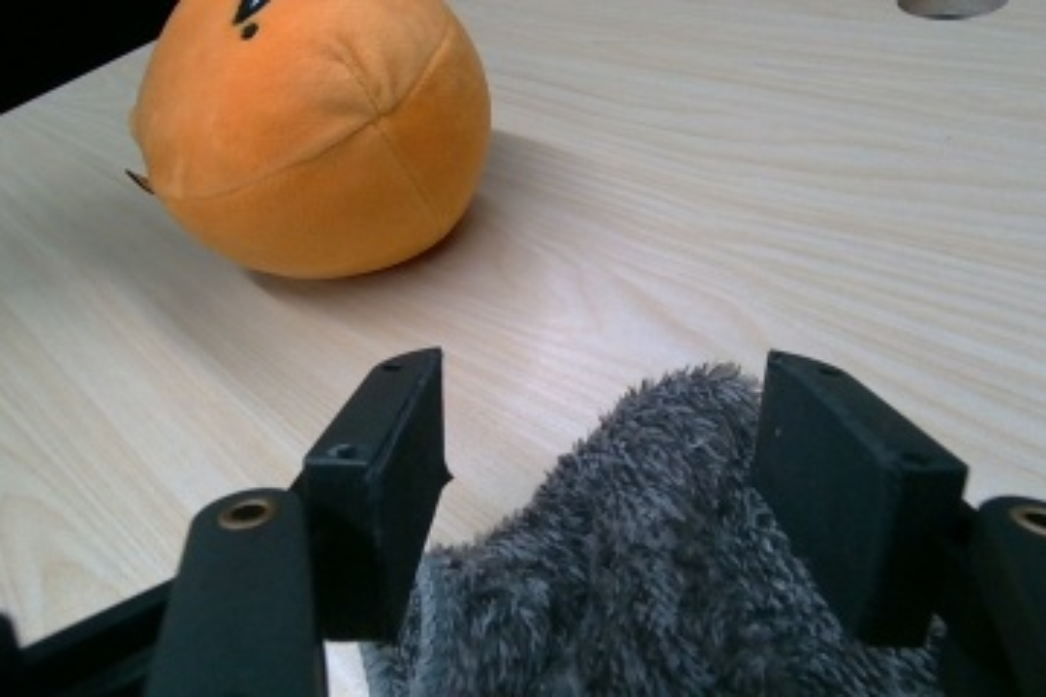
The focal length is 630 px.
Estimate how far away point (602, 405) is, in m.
0.193
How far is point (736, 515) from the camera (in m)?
0.126
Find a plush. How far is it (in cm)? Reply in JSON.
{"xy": [312, 108], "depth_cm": 18.6}
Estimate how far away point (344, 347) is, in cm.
23.2
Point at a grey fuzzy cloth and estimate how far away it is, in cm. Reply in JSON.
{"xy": [631, 590], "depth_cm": 11.2}
